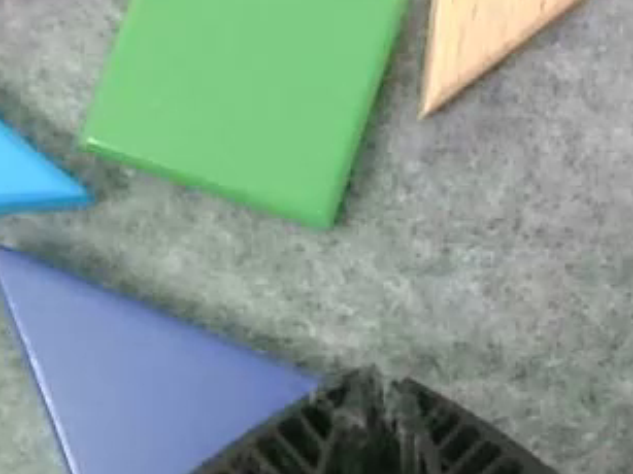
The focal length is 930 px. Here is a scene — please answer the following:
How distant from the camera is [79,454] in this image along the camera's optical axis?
0.409ft

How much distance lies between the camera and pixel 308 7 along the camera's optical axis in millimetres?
130

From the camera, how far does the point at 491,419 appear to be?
0.446 ft

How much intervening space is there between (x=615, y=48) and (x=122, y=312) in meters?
0.084

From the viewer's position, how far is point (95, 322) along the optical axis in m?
0.126

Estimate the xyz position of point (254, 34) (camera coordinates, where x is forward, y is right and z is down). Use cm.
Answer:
(12.9, -0.8, -2.8)

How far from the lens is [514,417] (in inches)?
5.36

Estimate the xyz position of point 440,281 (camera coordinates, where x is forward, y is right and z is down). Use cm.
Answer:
(13.8, 1.8, 0.7)

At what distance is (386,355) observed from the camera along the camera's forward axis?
0.137 m

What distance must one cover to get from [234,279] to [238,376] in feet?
0.055

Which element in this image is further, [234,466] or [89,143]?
[89,143]

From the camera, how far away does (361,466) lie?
0.114 meters

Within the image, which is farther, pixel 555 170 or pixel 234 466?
pixel 555 170

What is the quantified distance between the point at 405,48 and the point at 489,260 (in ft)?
0.113

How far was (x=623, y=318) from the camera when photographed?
138mm

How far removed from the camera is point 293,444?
0.373ft

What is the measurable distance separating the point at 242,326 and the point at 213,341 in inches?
0.42

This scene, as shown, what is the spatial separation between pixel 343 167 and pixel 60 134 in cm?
4.1

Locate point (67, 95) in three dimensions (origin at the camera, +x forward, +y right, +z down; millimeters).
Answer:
(138, -35, -20)
